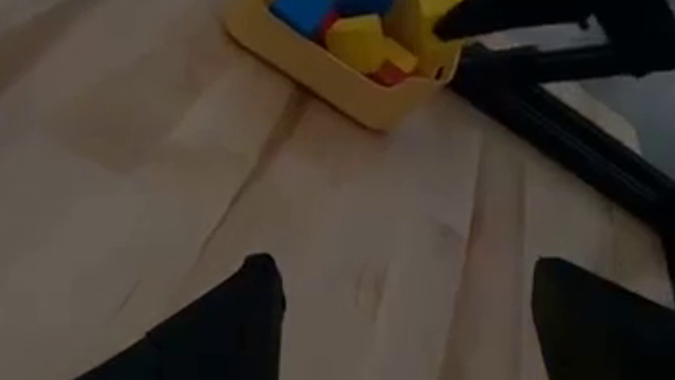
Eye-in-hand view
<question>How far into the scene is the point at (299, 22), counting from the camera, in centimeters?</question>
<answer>38.4 cm</answer>
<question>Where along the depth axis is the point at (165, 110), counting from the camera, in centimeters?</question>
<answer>33.9 cm</answer>
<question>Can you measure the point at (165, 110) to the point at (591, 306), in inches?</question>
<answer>11.4 in</answer>
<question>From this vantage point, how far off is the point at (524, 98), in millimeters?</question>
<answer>535 mm</answer>
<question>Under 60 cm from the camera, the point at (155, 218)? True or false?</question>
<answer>true</answer>
